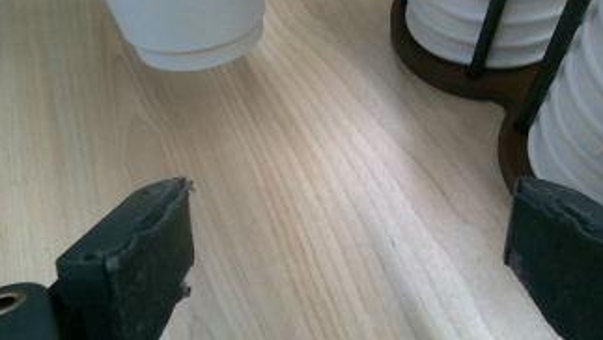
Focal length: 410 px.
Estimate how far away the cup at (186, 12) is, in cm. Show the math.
Physical span ≈ 6.3 cm
Opposite edges: (112, 12), (264, 12)
Span in the image = 264 − 112 = 152 px
Depth = focal length × physical span ÷ span in the image = 410 × 6.3 ÷ 152 = 17.0 cm
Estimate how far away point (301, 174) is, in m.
0.207
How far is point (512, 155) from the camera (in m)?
0.182
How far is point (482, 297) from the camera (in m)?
0.167
